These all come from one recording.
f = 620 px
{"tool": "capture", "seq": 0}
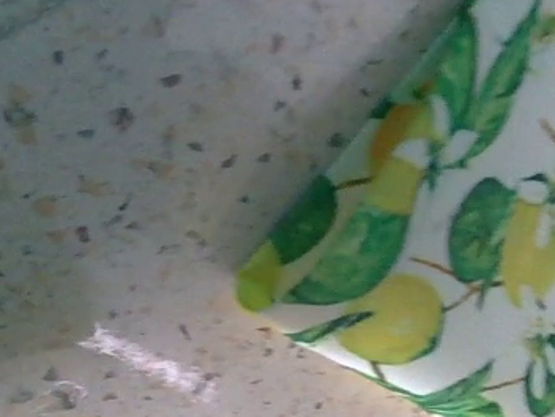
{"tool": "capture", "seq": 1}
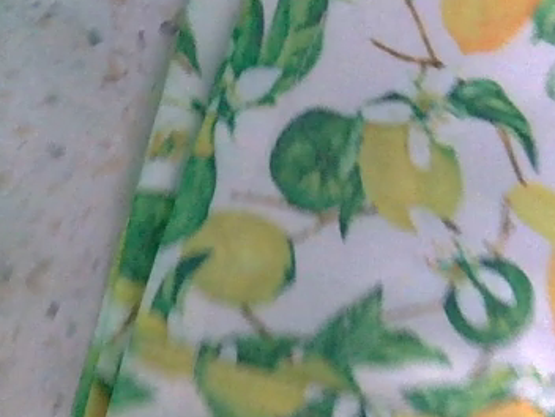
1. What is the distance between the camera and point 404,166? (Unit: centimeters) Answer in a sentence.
The estimated depth of point 404,166 from the camera is 12.8 centimeters.
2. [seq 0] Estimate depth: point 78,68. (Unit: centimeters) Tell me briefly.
Judging by eye, point 78,68 is 8.7 centimeters from the camera.
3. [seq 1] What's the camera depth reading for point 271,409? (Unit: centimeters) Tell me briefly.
In camera coordinates, point 271,409 has a depth of 12.0 centimeters.
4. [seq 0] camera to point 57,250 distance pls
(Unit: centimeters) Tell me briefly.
The depth of point 57,250 is 9.7 centimeters.
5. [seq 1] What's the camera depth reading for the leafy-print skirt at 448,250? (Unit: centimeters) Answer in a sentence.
Looking through the camera, the leafy-print skirt at 448,250 is about 13.4 centimeters away.
